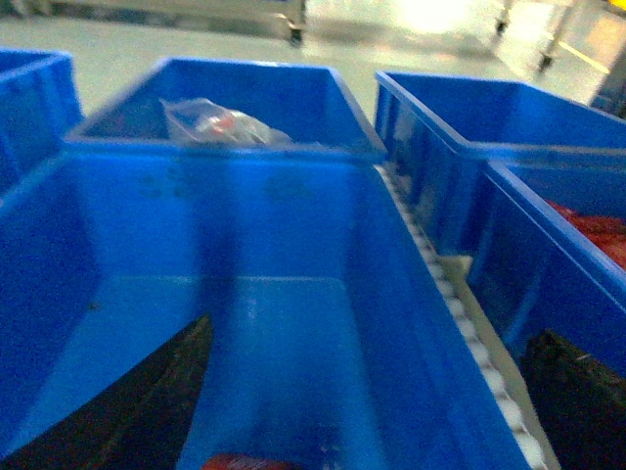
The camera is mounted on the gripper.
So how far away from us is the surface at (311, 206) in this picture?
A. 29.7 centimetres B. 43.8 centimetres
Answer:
B. 43.8 centimetres
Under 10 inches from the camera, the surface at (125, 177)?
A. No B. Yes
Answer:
A. No
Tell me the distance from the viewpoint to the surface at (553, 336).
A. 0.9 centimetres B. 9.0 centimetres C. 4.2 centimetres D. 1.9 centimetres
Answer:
B. 9.0 centimetres
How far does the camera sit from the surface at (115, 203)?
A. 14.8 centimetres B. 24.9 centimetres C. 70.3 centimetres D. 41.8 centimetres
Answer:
D. 41.8 centimetres
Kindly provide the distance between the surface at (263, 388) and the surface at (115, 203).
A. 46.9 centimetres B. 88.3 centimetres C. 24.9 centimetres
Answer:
C. 24.9 centimetres
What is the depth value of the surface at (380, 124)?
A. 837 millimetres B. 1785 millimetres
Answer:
A. 837 millimetres
